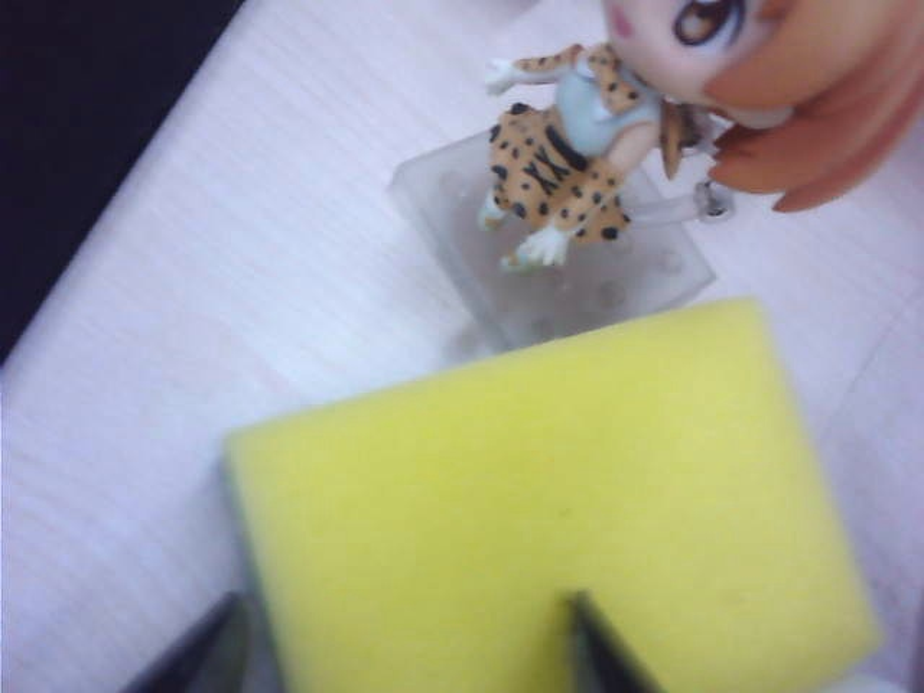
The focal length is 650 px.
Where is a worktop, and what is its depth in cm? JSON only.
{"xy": [218, 289], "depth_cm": 13.7}
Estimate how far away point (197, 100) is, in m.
0.149
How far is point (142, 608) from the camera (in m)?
0.115
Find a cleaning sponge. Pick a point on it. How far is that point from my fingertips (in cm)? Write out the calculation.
Where the fingertips would meet: pixel (408, 600), depth ≈ 9.6 cm
Cleaning sponge: pixel (563, 506), depth ≈ 10.6 cm
Ahead = object depth - fingertip depth = 10.6 - 9.6 = 1.0 cm
Right of the fingertips ≈ 2.4 cm
Down from the fingertips ≈ -1.1 cm
Straight-line distance = √(ahead² + right² + down²) = √(1.0² + 2.4² + (-1.1)²) = 2.8 cm
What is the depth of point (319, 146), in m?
0.154
